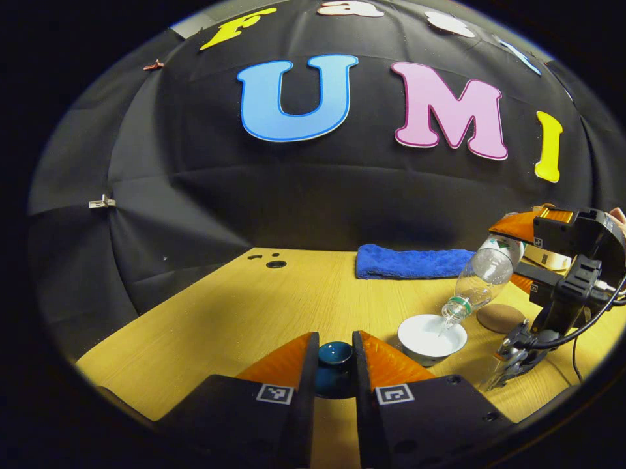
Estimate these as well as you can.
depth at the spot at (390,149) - 18 in
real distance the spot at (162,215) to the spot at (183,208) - 3 in
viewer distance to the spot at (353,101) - 16 in
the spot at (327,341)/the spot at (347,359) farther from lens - the spot at (327,341)
